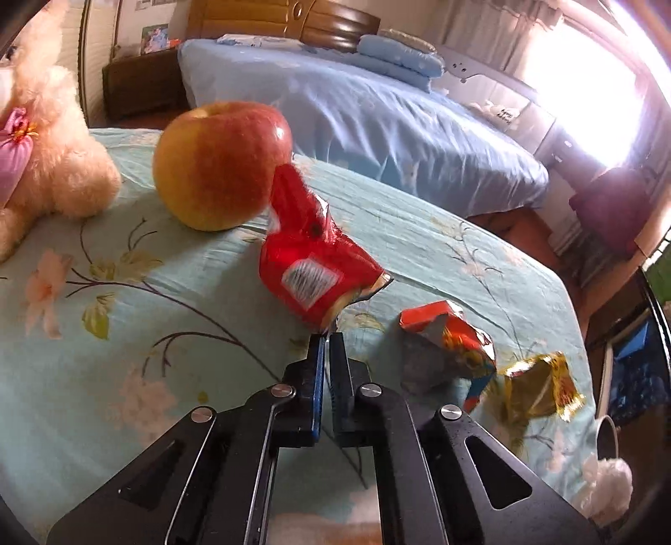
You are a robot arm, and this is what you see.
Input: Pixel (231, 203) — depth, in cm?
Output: 13.0 centimetres.
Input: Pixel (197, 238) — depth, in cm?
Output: 15.3 centimetres.
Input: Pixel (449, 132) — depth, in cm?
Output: 41.1 centimetres.
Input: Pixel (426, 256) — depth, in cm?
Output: 19.6 centimetres.
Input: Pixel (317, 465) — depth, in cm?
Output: 9.4 centimetres.
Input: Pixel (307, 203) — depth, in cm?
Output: 11.2 centimetres.
